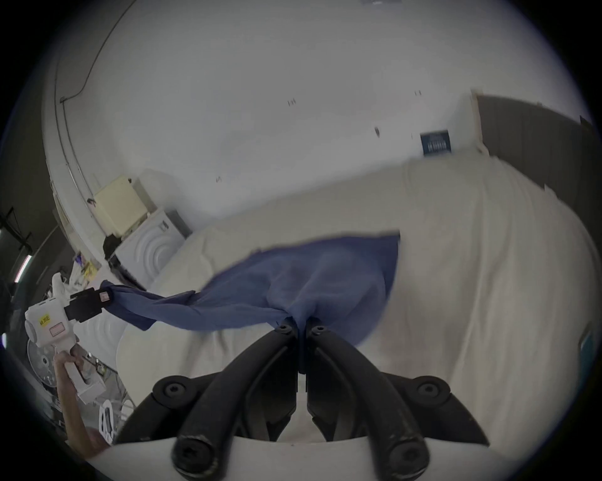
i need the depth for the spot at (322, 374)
The depth is 69mm.
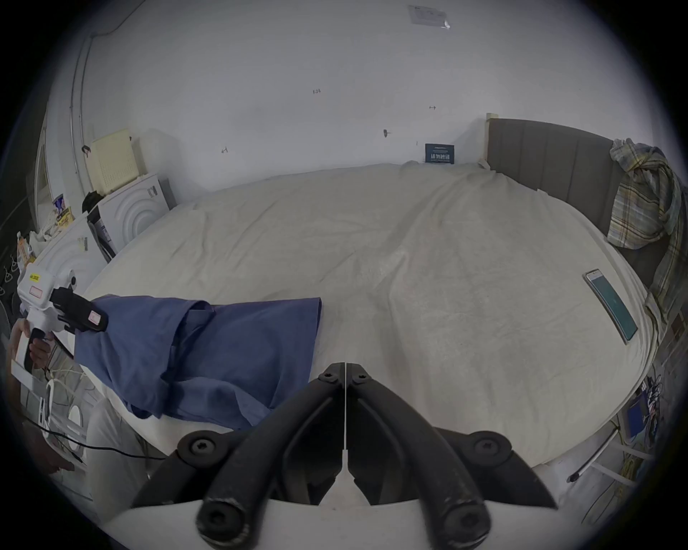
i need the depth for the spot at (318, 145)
The depth is 983mm.
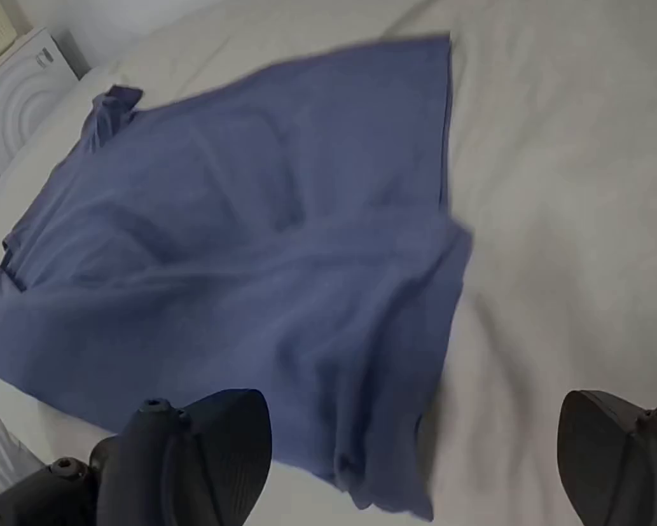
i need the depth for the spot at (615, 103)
The depth is 187mm.
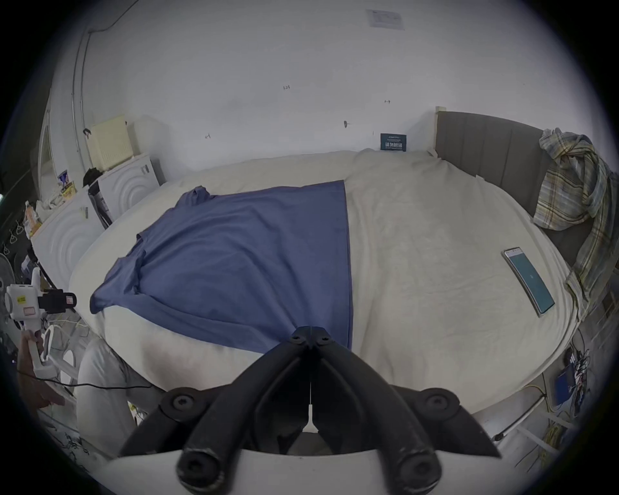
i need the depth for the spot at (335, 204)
The depth is 430mm.
